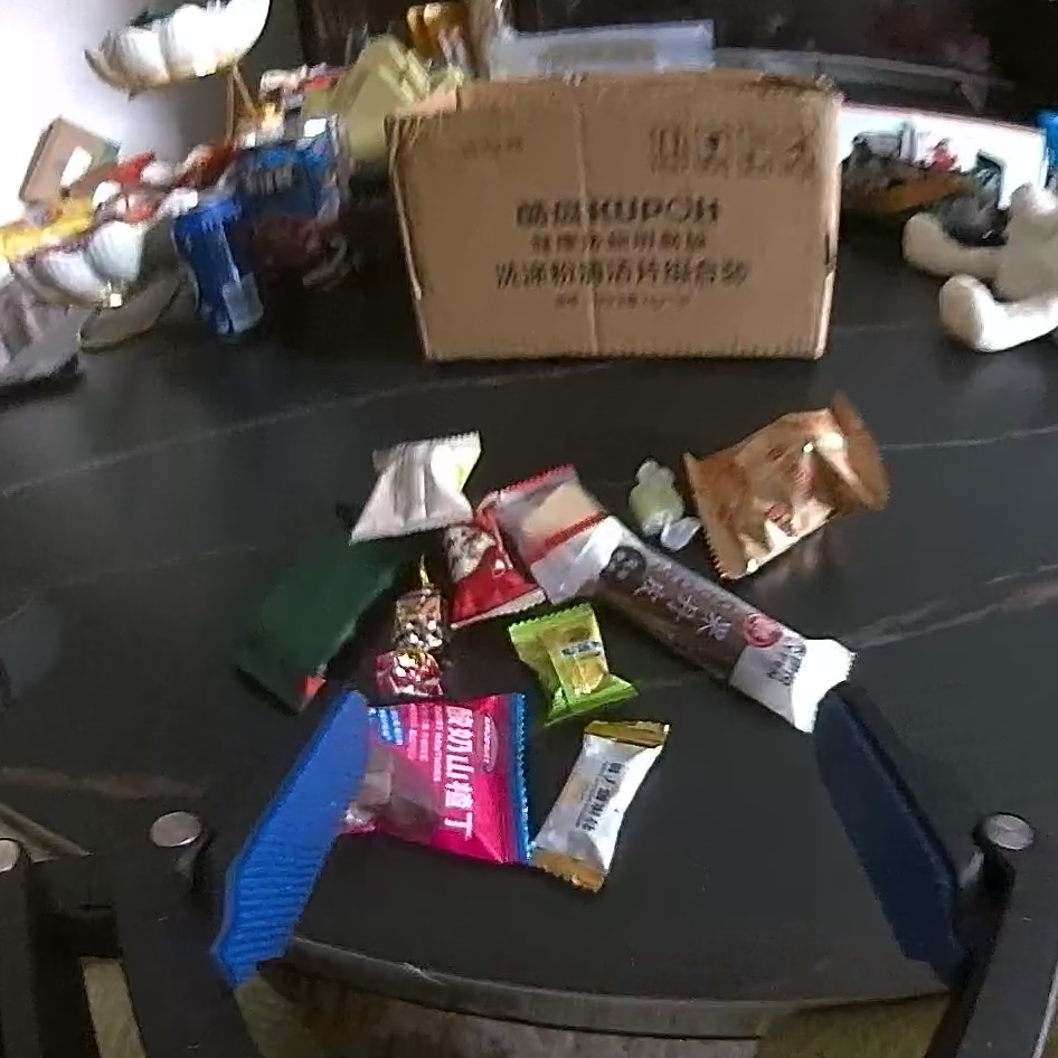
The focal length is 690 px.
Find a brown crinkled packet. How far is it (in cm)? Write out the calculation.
Pixel: (802, 471)
Endpoints: (704, 521), (877, 448)
Size in pixels = sqrt((877 - 704)^2 + (521 - 448)^2) = 188 px
Physical size ≈ 7.7 cm
Distance from the camera = focal length * physical size / size in pixels = 690 * 7.7 / 188 = 28.3 cm
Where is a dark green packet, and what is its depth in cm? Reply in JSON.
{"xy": [311, 613], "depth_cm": 25.5}
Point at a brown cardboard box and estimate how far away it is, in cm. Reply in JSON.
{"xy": [603, 214], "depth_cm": 32.8}
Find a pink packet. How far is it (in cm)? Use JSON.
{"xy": [447, 764], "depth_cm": 19.4}
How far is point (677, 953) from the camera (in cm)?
16.1
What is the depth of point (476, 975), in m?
0.159
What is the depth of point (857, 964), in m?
0.151
